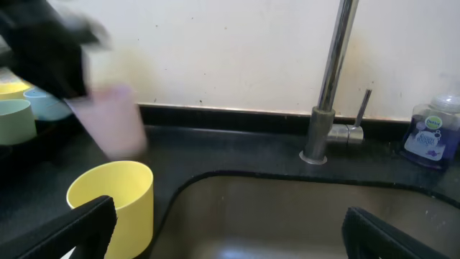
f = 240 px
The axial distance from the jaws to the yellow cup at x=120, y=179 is 5.1 in.
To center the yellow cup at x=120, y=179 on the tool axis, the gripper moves 4.9 in left and 3.8 in down.
